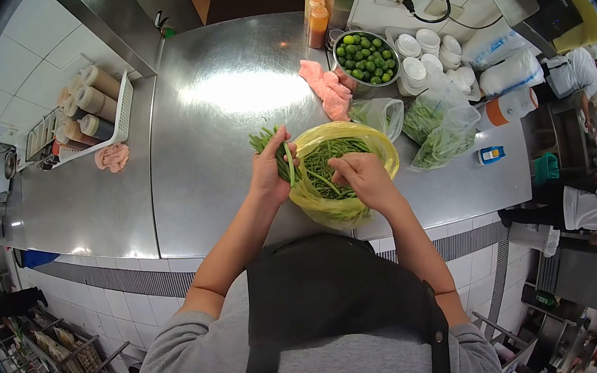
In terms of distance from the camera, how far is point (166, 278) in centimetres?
145.5

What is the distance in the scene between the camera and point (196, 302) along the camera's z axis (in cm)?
30.7

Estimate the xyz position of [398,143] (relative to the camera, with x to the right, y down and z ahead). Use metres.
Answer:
(0.290, -0.126, 0.610)

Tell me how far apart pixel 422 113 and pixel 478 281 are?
1.886m

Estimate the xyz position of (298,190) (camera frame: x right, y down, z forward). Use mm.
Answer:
(1, 8, 476)

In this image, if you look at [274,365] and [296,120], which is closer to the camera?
[274,365]

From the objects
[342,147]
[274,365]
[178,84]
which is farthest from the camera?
[178,84]

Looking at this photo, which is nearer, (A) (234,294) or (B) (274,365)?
(B) (274,365)

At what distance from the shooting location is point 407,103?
578mm

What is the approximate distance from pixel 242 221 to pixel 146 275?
1699 mm

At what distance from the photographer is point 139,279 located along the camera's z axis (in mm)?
1436

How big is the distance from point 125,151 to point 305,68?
0.595 m

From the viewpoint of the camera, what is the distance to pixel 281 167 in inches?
15.59

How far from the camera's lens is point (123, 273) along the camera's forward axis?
1418 millimetres

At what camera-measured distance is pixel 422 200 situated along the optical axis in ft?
1.919

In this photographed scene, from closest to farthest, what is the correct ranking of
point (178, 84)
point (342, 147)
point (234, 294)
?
point (234, 294) → point (342, 147) → point (178, 84)

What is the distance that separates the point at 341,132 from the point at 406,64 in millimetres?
313

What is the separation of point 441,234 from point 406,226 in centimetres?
151.0

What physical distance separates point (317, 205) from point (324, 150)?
147 mm

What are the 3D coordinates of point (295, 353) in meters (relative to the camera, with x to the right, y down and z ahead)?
(-0.004, 0.155, 0.170)

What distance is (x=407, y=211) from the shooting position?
0.342 m

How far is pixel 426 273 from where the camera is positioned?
0.307 metres

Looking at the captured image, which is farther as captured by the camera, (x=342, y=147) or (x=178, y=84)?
(x=178, y=84)
